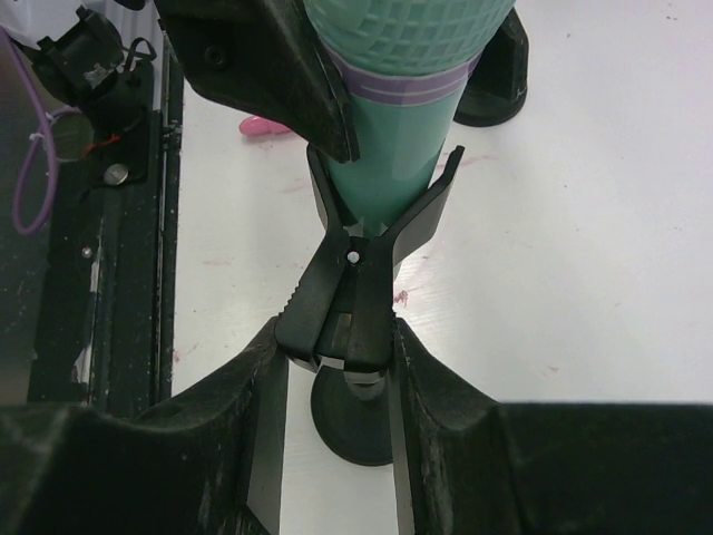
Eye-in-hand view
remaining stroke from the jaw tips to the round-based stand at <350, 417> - 0.07 m
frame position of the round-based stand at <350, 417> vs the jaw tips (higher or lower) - lower
